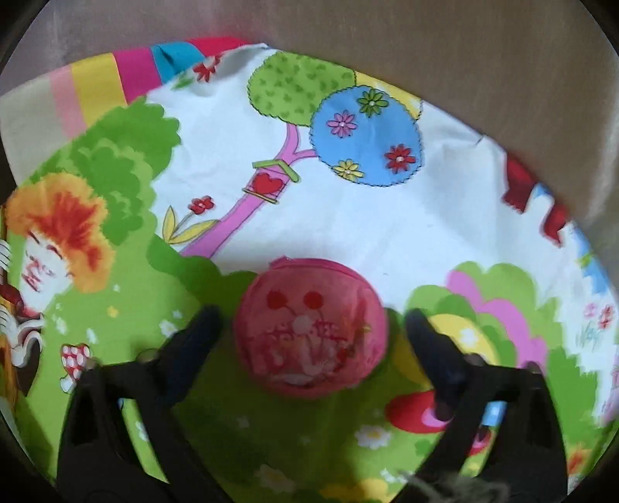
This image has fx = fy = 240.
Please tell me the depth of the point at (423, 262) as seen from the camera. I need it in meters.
0.155 meters
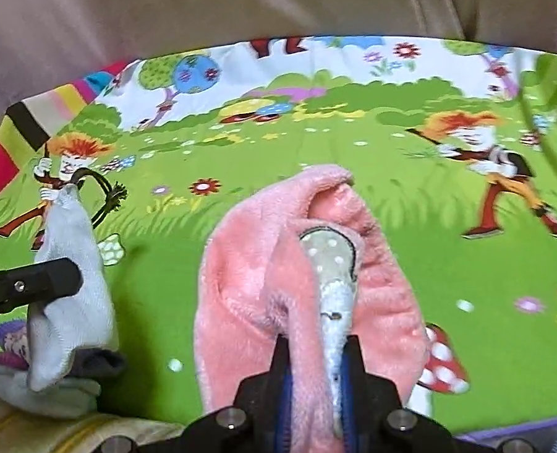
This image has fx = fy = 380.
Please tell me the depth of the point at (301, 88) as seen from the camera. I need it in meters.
0.618 meters
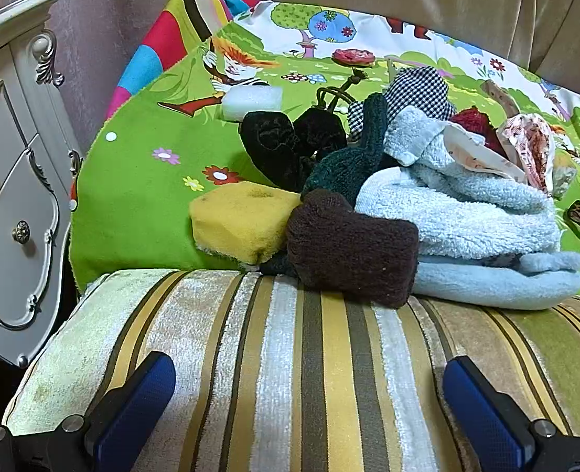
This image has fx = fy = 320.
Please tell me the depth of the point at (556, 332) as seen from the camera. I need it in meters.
0.123 meters
